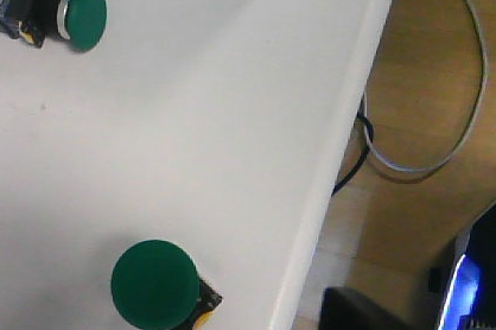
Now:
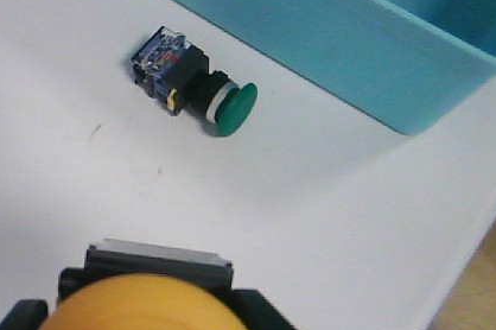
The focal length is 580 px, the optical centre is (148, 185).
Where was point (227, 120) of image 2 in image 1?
[78, 30]
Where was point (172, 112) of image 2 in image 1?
[35, 44]
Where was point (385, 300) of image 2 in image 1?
[286, 144]
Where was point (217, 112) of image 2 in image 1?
[66, 26]
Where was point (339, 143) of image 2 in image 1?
[203, 8]
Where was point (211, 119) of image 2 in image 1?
[65, 35]
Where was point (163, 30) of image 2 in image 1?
out of view
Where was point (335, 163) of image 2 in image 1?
[204, 30]
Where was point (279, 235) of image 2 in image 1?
[169, 122]
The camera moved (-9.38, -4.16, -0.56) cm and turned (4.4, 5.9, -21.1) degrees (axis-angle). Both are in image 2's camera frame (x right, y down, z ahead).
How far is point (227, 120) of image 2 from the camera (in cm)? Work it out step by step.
Same point in image 1: (78, 30)
Lens distortion: small
Without the rotation = (78, 30) rotated by (-4.4, -5.9, 21.1) degrees = (72, 49)
Parallax in x = 72 - 227 = -155 px
Pixels from centre = 72 - 148 = -76 px
Depth = (focal length × move right - pixels from centre × move ahead) / parallax = (580 × (-9.38) - (-76) × (-0.56)) / (-155) = (-5440.4 - 42.56) / (-155) = -5482.96 / (-155) = 35.4 cm
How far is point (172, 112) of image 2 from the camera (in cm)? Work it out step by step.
Same point in image 1: (35, 44)
Lens distortion: small
Without the rotation = (35, 44) rotated by (-4.4, -5.9, 21.1) degrees = (27, 45)
Parallax in x = 27 - 172 = -145 px
Pixels from centre = 27 - 148 = -121 px
Depth = (focal length × move right - pixels from centre × move ahead) / parallax = (580 × (-9.38) - (-121) × (-0.56)) / (-145) = (-5440.4 - 67.76) / (-145) = -5508.16 / (-145) = 38.0 cm
